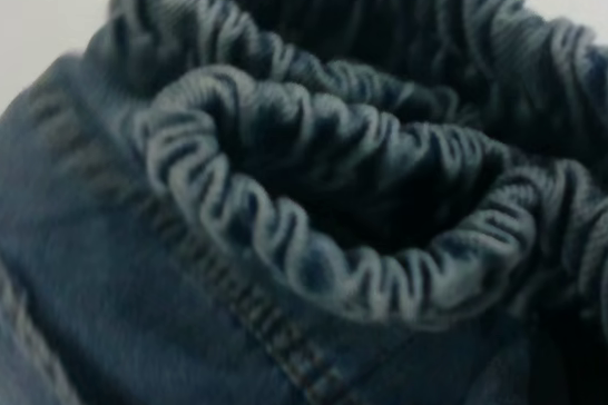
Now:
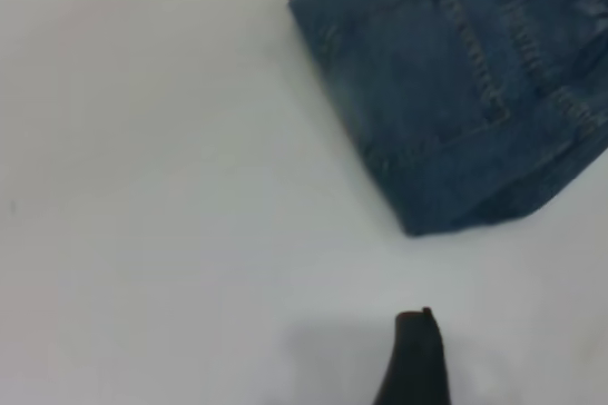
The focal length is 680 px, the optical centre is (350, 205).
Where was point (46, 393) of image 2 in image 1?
out of view
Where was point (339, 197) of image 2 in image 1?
out of view
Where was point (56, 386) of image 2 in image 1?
out of view
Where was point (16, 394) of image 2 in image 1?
out of view
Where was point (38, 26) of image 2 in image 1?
out of view
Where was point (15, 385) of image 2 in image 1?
out of view
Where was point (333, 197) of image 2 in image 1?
out of view
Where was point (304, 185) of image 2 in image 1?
out of view
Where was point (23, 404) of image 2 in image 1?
out of view
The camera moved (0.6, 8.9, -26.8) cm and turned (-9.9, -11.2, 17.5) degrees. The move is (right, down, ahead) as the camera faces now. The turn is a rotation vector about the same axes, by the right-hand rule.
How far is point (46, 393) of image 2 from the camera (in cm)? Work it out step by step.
Match in image 1: out of view, so can't triangulate
Depth by eye ≈ 46.7 cm
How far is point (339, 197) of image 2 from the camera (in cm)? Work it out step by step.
Match in image 1: out of view, so can't triangulate
Depth by eye ≈ 49.5 cm
